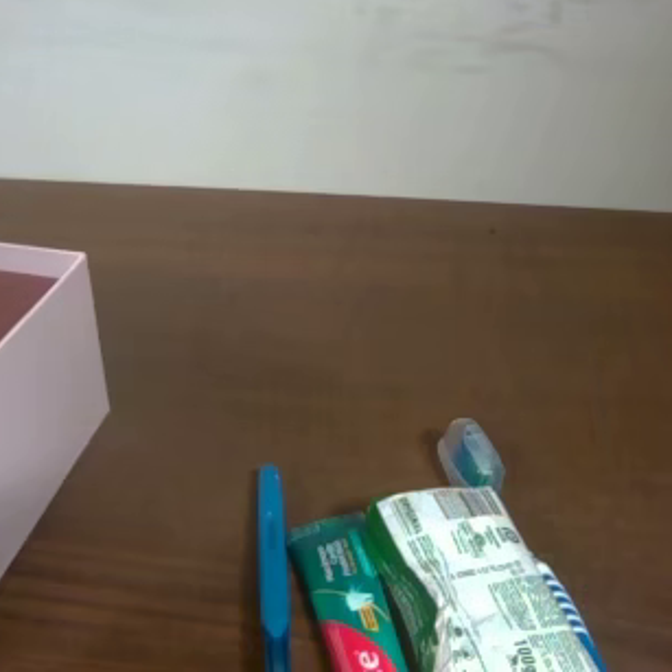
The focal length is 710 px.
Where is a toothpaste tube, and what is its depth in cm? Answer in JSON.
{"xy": [331, 559], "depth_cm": 27.9}
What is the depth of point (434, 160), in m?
0.602
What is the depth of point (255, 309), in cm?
45.9
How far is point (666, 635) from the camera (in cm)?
26.5
